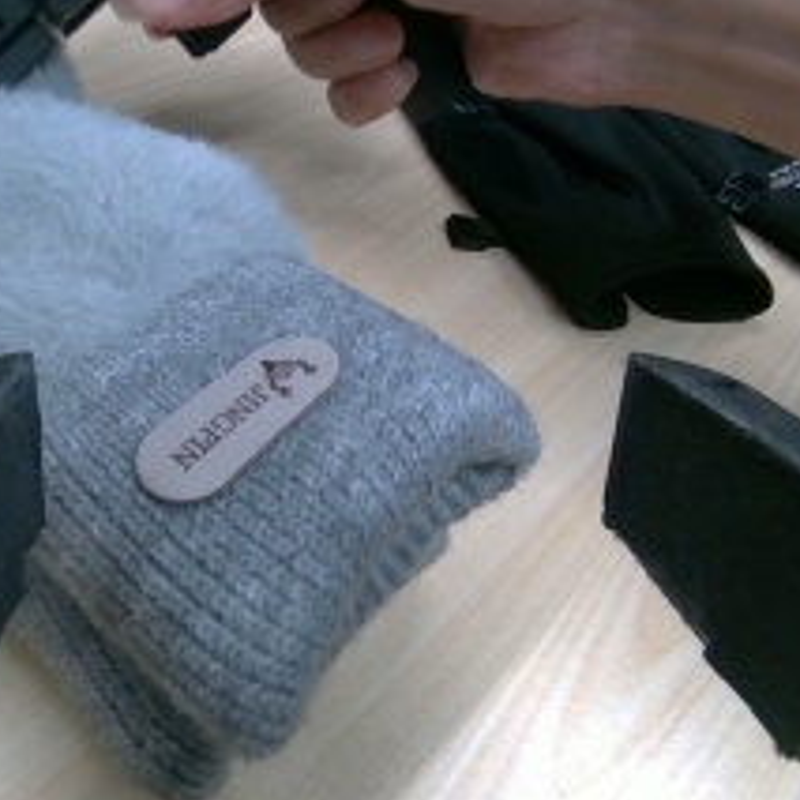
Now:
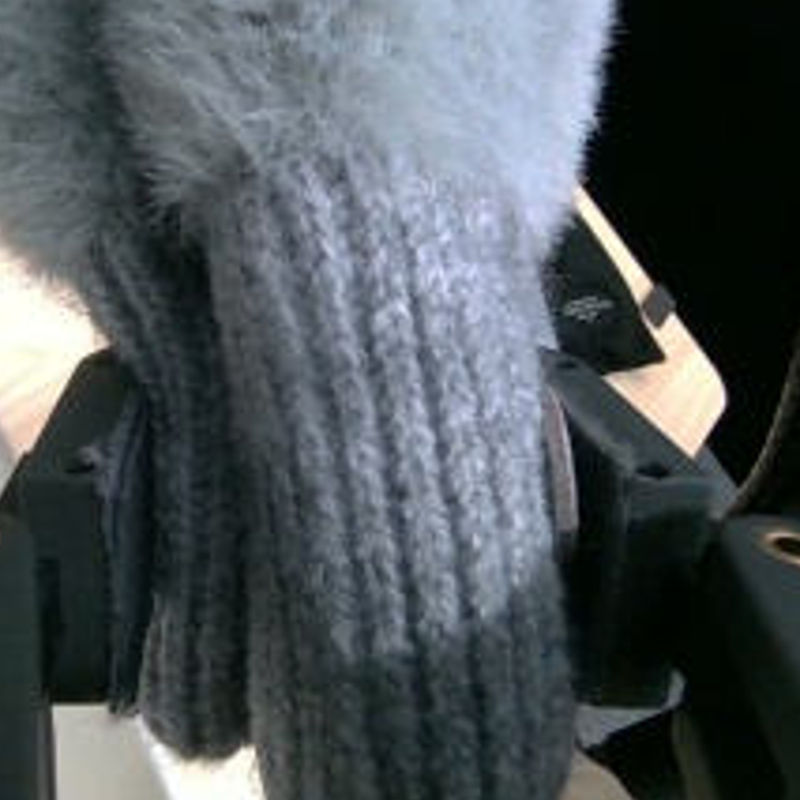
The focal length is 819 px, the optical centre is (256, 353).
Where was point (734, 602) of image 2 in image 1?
on the gripper
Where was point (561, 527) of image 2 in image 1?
moved
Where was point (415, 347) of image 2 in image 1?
moved
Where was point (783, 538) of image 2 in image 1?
on the gripper
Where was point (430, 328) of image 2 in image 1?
moved
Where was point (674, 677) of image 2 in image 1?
on the gripper
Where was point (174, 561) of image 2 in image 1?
moved
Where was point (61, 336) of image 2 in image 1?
out of view
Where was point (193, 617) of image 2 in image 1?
moved
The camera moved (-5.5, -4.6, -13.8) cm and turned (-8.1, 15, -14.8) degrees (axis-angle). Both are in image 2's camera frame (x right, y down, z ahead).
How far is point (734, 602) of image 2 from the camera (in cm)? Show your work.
Same point in image 1: it moves with the camera, so can't triangulate
Estimated depth ~ 6.2 cm
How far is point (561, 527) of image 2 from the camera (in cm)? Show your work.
Same point in image 1: it moved, so can't triangulate
Estimated depth ~ 7.5 cm
